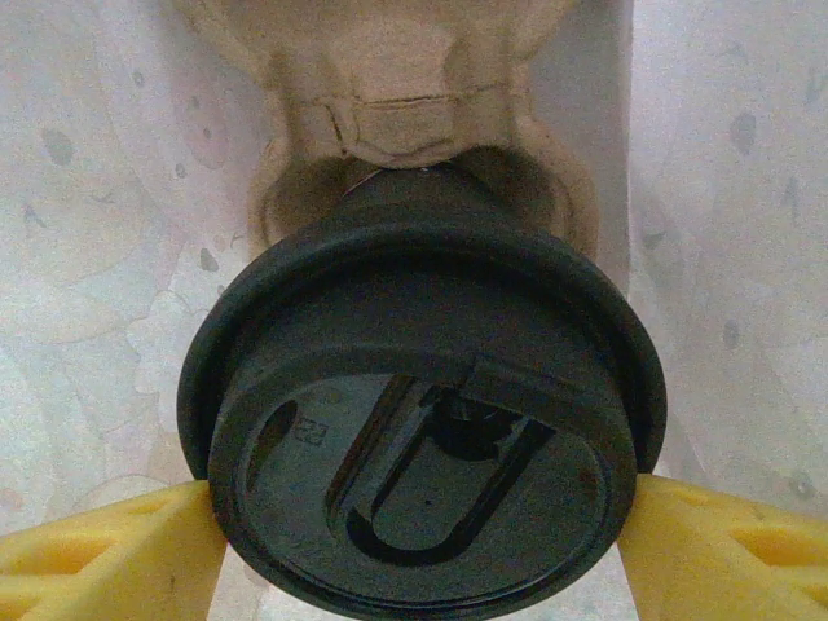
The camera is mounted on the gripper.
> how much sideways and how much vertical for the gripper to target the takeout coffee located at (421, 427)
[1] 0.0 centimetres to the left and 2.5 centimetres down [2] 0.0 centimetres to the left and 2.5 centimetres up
2
